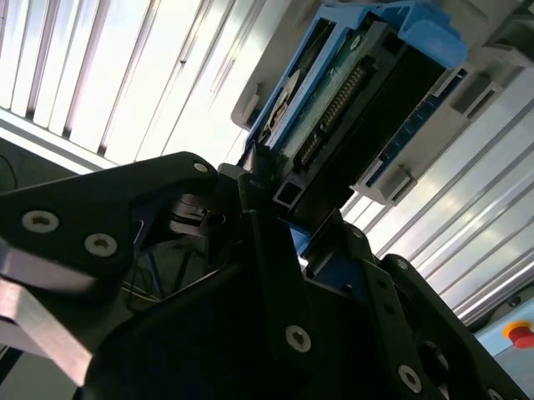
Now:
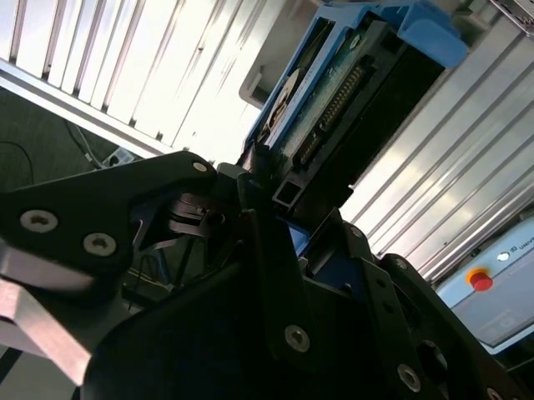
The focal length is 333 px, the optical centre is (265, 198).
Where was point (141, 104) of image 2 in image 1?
[111, 129]
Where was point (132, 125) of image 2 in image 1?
[101, 153]
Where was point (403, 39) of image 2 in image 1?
on the gripper
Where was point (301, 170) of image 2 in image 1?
moved
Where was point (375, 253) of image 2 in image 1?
hidden
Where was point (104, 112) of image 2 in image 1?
[66, 138]
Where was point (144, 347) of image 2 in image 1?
on the gripper
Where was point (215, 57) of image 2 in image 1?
[202, 72]
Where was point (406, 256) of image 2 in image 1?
hidden
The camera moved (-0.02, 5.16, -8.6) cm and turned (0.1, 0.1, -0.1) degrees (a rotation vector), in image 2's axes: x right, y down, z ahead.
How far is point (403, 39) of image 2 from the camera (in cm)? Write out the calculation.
In image 1: it moves with the camera, so can't triangulate
Depth by eye ≈ 9.1 cm
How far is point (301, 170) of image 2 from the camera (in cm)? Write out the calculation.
In image 1: it moved, so can't triangulate
Depth by eye ≈ 11.7 cm
